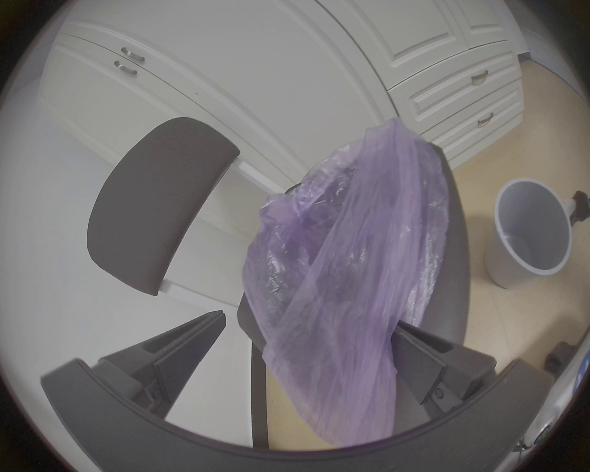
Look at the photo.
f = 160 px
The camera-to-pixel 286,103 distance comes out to 34 centimeters.
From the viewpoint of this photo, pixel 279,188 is 44 centimeters away.
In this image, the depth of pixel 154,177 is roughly 24 centimeters.
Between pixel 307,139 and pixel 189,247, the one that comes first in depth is pixel 307,139.
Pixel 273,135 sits 41 centimeters from the camera.
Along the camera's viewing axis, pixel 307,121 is 38 centimeters out.
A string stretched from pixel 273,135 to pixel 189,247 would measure 67 centimeters.
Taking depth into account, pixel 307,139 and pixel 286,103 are 12 centimeters apart.
